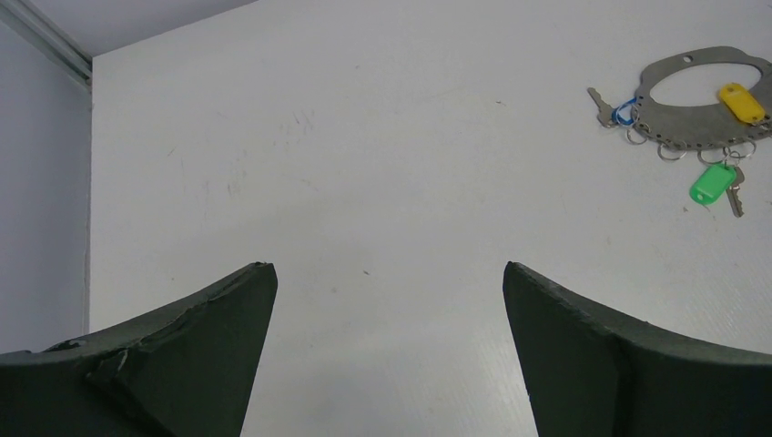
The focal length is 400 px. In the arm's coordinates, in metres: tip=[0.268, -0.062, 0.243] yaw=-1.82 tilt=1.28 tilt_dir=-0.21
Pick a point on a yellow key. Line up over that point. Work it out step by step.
Yellow key: at (748, 111)
Going straight down, the gripper lands at: (422, 339)
Gap right in the image: about 0.310 m
Gap up in the image: about 0.194 m
Image right, in the arm's axes = (cos(yaw), sin(yaw)) = (cos(-1.82), sin(-1.82)) = (-0.247, -0.969)
Image up, in the arm's axes = (-sin(yaw), cos(yaw)) = (0.969, -0.247)
Move = gap right * image right + gap up * image up = 0.310 * (-0.247, -0.969) + 0.194 * (0.969, -0.247) = (0.111, -0.348) m
New position = tip + move = (0.268, -0.062) + (0.111, -0.348) = (0.379, -0.410) m
Distance to move = sqrt(0.111^2 + (-0.348)^2) = 0.365 m
Lined up already (within 0.02 m)? 0.365 >= 0.02, so no
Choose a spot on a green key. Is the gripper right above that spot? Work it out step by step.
Green key: at (719, 175)
Going straight down, the gripper lands at: (422, 339)
Gap right in the image: about 0.270 m
Gap up in the image: about 0.133 m
Image right, in the arm's axes = (cos(yaw), sin(yaw)) = (cos(-1.82), sin(-1.82)) = (-0.247, -0.969)
Image up, in the arm's axes = (-sin(yaw), cos(yaw)) = (0.969, -0.247)
Move = gap right * image right + gap up * image up = 0.270 * (-0.247, -0.969) + 0.133 * (0.969, -0.247) = (0.062, -0.294) m
New position = tip + move = (0.268, -0.062) + (0.062, -0.294) = (0.330, -0.356) m
Distance to move = sqrt(0.062^2 + (-0.294)^2) = 0.300 m
Lined up (within 0.02 m)? 0.300 >= 0.02, so no
